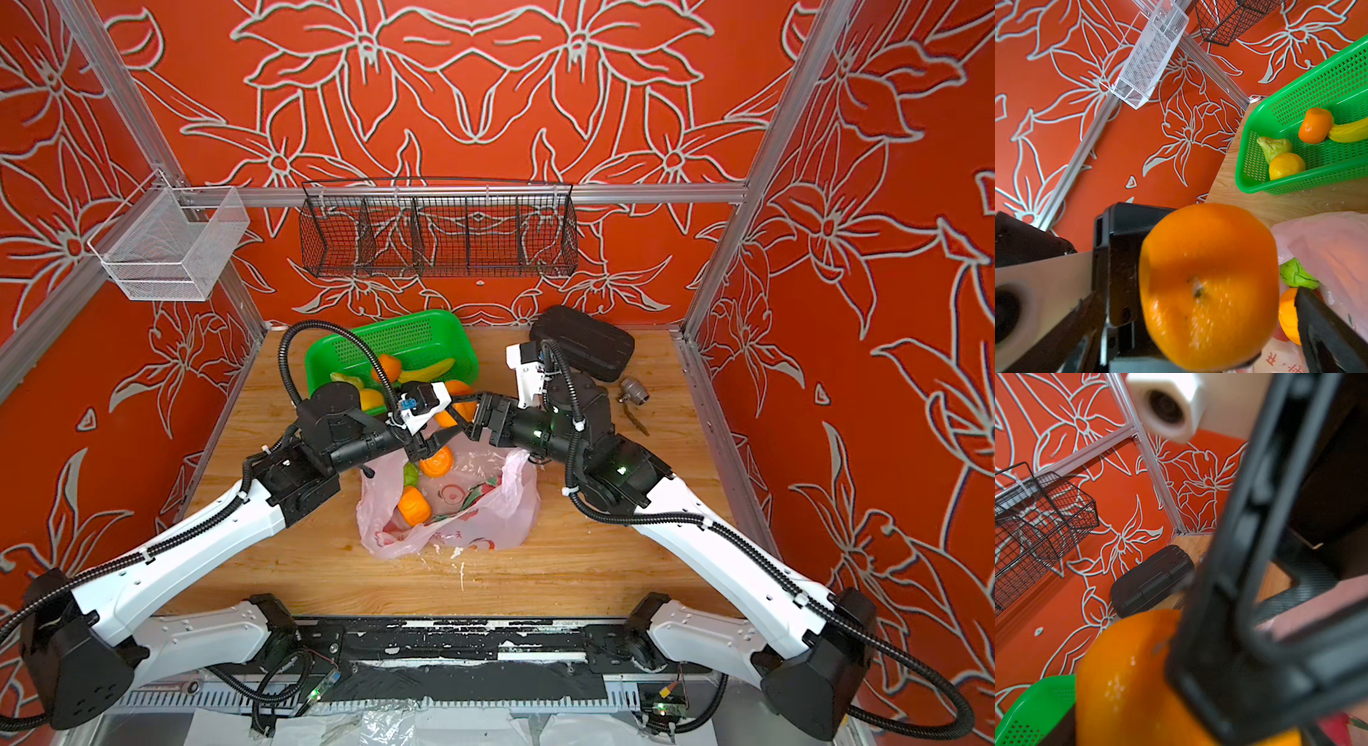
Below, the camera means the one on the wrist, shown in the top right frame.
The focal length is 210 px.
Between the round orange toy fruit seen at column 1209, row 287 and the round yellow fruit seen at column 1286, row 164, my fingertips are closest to the round orange toy fruit.
